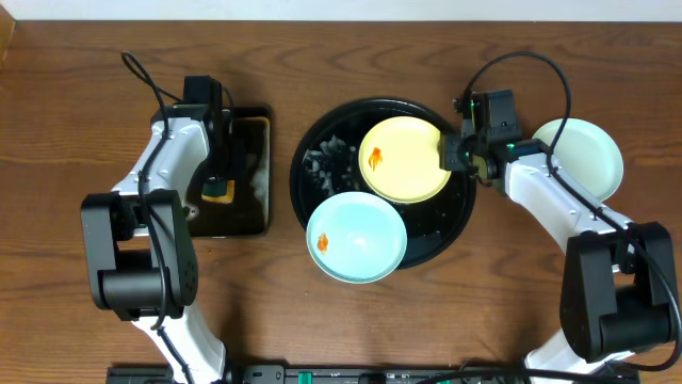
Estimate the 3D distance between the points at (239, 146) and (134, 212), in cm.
35.6
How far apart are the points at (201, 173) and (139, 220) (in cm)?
32.9
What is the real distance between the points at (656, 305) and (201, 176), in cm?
67.1
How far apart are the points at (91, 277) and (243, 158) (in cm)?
39.2
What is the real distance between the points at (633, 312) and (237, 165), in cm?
61.6
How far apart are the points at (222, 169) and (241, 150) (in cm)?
5.0
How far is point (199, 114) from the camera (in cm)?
65.8
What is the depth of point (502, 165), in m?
0.640
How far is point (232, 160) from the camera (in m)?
0.844
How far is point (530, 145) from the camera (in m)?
0.653
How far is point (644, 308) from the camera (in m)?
0.466
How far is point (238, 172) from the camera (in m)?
0.840
